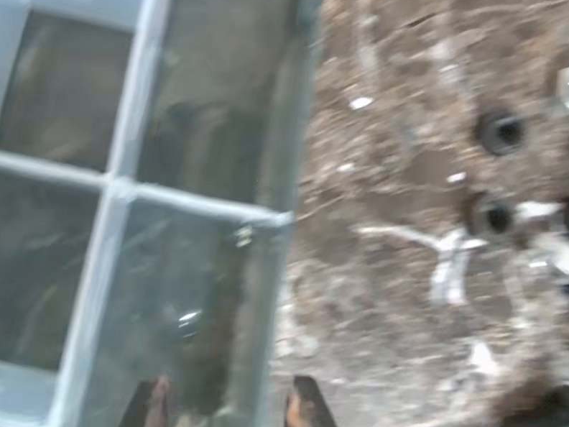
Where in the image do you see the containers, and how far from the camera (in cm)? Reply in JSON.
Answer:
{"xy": [26, 90], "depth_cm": 20.1}

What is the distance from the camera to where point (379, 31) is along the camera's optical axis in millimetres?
243

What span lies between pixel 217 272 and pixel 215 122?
0.063 meters

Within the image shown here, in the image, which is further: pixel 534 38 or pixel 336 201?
pixel 534 38

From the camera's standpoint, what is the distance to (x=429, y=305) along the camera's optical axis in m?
0.240

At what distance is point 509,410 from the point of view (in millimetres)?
245

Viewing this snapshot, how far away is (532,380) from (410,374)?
0.058 m

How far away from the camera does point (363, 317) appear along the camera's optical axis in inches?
9.16

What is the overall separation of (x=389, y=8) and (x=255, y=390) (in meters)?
0.182

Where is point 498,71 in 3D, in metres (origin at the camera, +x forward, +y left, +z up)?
(0.256, -0.108, 0.070)

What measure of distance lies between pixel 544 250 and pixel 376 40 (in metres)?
0.123

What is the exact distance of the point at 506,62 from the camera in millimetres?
257

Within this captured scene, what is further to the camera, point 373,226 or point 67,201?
point 373,226

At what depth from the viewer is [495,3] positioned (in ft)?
0.847

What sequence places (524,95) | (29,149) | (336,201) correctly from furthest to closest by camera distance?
(524,95)
(336,201)
(29,149)

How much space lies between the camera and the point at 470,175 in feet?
0.816

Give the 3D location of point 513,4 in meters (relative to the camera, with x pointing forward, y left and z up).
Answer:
(0.260, -0.120, 0.105)

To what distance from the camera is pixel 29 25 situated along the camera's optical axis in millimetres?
201
